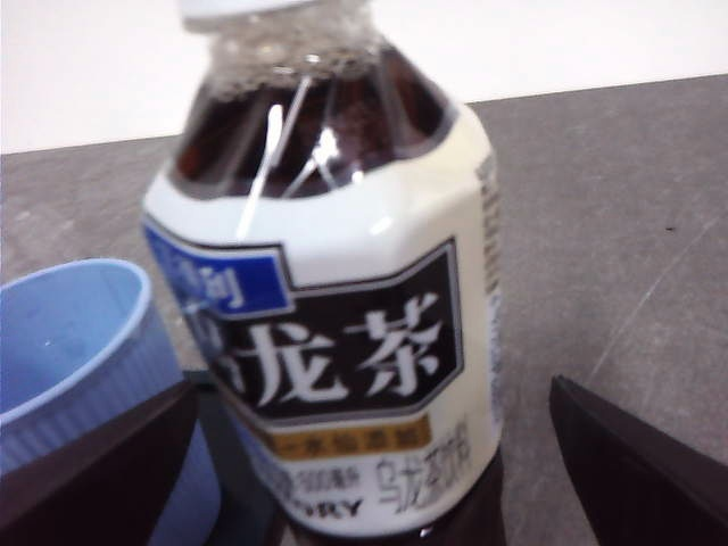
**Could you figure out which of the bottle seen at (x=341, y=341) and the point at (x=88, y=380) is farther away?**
point at (x=88, y=380)

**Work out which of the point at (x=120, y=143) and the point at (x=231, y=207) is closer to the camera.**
point at (x=231, y=207)

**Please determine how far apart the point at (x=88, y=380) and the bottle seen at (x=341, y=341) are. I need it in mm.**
89

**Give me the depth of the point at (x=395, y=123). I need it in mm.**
76

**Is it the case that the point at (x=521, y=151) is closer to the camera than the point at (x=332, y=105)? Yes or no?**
no

